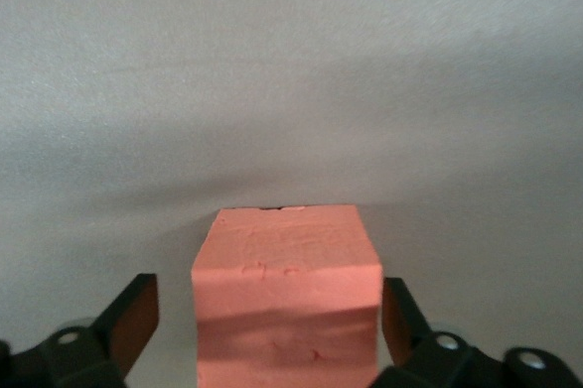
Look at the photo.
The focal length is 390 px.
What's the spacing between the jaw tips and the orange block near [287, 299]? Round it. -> ~5 centimetres
